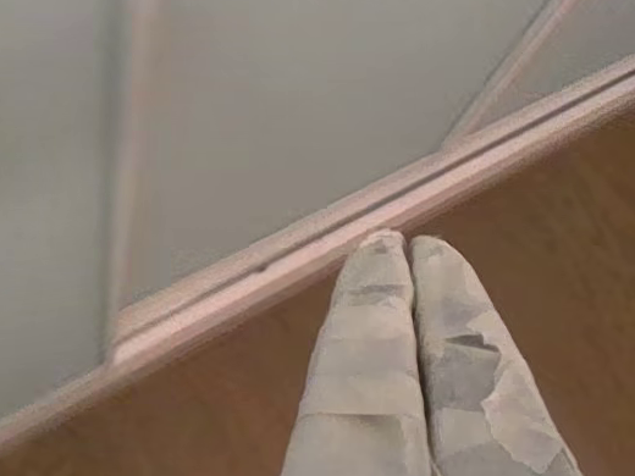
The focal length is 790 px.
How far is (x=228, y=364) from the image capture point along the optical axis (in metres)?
0.942

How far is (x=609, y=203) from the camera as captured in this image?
1209 mm

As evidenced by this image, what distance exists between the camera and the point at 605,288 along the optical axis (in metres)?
1.148

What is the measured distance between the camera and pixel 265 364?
3.135 feet

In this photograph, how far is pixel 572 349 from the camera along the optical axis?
1.110 meters

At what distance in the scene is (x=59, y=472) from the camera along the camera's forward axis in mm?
826

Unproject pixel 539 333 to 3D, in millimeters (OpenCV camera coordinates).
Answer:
(316, 137, 1109)

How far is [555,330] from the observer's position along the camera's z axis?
111.8 cm

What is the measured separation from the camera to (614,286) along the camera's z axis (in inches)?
45.37

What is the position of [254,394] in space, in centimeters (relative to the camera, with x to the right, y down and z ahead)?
(-7.5, 18.8, 93.4)

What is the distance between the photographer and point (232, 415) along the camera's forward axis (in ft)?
2.998
